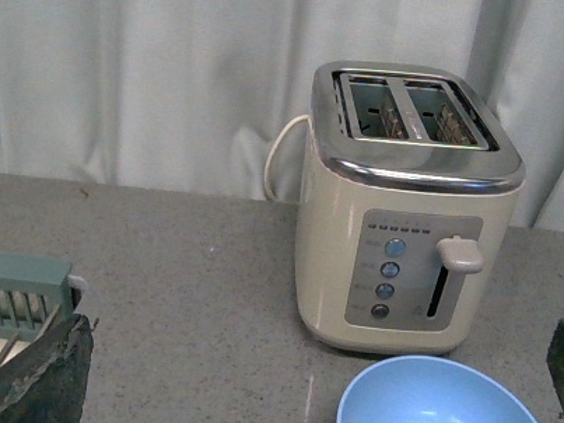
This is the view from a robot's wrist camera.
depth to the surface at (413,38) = 56.9 centimetres
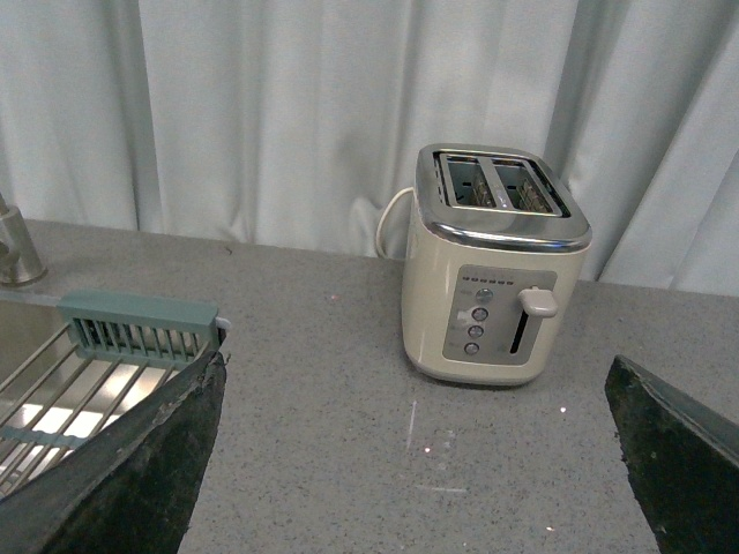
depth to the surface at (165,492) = 7.6 centimetres
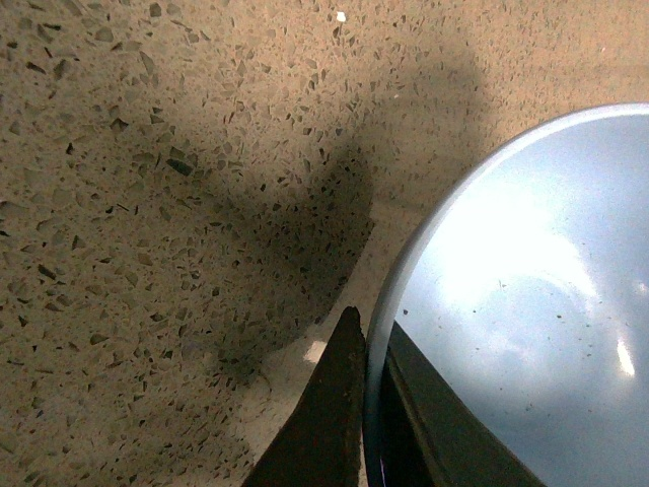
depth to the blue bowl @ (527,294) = 13.7 centimetres
